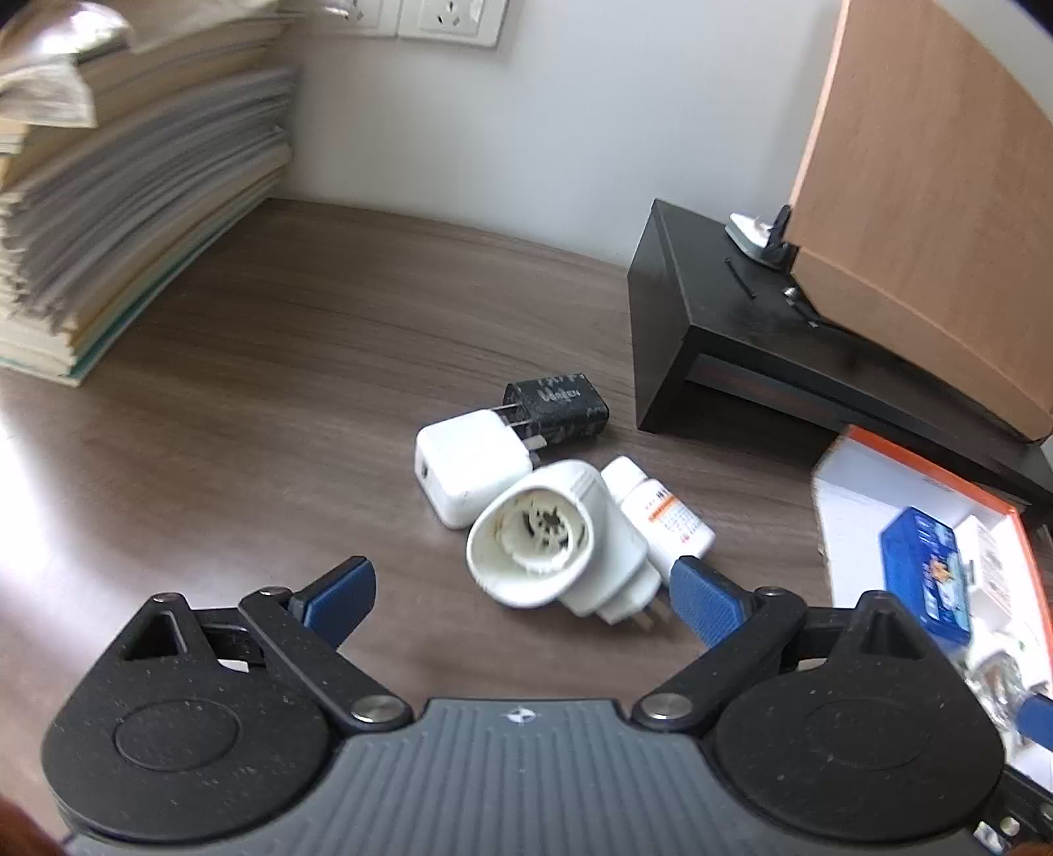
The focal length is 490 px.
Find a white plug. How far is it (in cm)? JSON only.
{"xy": [553, 536], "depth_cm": 16.6}
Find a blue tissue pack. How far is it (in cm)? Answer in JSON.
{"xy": [919, 548], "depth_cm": 21.7}
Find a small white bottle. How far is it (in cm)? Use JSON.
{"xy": [674, 533], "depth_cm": 19.8}
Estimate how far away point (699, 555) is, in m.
0.19
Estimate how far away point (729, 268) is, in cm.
28.4
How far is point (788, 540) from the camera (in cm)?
24.7
